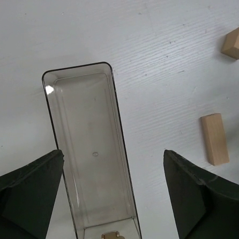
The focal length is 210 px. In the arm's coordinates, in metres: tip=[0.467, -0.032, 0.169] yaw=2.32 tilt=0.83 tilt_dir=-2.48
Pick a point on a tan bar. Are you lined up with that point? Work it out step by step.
Tan bar: pixel (214, 138)
Spot straight below the gripper: (105, 136)
Offset right in the image ≈ 0.159 m
Offset up in the image ≈ -0.003 m
Image right, in the arm's axes = (cos(yaw), sin(yaw)) = (cos(2.32), sin(2.32)) = (-0.681, 0.732)
Image up, in the arm's axes = (-sin(yaw), cos(yaw)) = (-0.732, -0.681)
Move = offset right × image right + offset up × image up = 0.159 × (-0.681, 0.732) + (-0.003) × (-0.732, -0.681) = (-0.106, 0.118) m
New position = tip + move = (0.467, -0.032) + (-0.106, 0.118) = (0.361, 0.086) m
Length of the move = √((-0.106)² + 0.118²) = 0.159 m
Lined up (within 0.02 m)? 0.159 ≥ 0.02, so no
